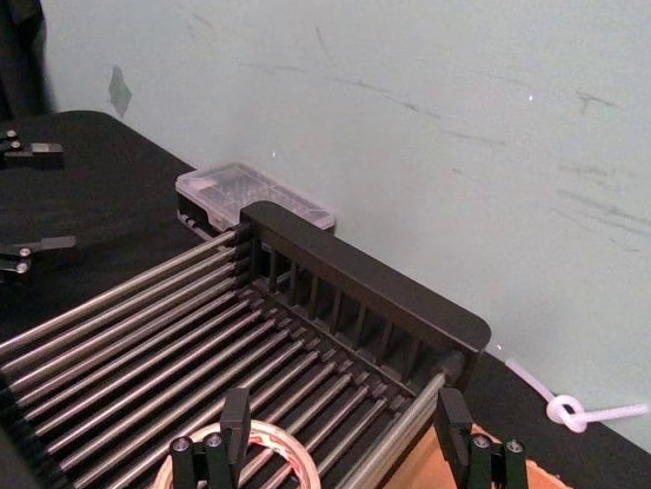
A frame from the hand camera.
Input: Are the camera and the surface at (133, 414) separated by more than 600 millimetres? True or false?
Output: False
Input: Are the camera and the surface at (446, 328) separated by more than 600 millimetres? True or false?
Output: False
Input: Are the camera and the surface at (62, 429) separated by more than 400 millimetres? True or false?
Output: False
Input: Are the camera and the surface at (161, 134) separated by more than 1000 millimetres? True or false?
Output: False
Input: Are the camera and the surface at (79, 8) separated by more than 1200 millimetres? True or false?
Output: False
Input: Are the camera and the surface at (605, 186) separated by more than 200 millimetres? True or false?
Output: True
